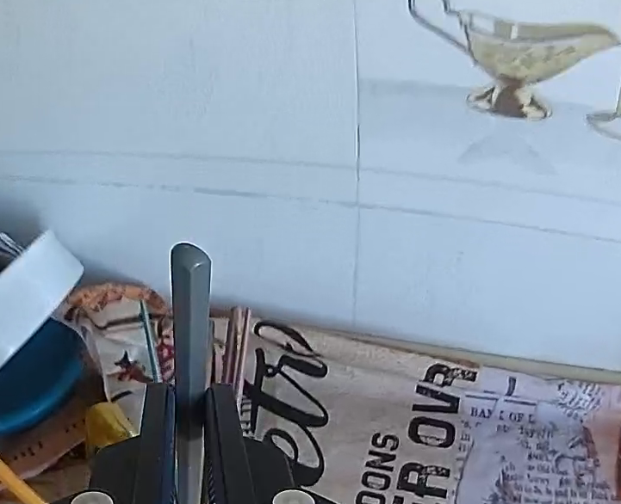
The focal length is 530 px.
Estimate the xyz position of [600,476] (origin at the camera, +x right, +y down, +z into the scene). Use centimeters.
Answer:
(25.9, 18.0, 37.6)

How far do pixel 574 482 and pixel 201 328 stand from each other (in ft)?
1.294

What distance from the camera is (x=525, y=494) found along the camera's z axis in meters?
0.369

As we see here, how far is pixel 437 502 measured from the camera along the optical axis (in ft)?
1.213

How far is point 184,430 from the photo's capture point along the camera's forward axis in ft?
0.375

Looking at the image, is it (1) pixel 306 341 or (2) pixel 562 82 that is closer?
(2) pixel 562 82

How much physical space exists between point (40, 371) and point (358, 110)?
12.81 inches

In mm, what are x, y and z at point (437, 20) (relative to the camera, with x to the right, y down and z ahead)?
(80, -134, 287)

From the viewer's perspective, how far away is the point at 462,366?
0.401 metres

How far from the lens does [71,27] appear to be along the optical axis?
1.082ft

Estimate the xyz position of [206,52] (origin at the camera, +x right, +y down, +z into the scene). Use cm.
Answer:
(-6.4, -13.2, 32.8)

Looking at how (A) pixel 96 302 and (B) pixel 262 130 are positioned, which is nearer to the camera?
(B) pixel 262 130

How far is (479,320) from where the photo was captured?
16.26 inches

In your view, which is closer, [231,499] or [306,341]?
[231,499]

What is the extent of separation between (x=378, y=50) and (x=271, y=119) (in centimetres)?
8.9

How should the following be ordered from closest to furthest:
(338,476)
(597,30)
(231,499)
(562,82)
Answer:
(231,499) < (597,30) < (562,82) < (338,476)

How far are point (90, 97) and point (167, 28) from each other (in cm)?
9.1

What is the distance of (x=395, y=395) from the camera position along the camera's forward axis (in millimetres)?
448

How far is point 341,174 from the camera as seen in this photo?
0.365 meters

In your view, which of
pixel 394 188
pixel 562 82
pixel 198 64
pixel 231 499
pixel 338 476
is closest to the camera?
pixel 231 499

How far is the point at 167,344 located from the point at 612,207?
15.71 inches

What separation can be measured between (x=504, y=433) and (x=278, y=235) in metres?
0.256

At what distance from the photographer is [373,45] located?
12.02 inches
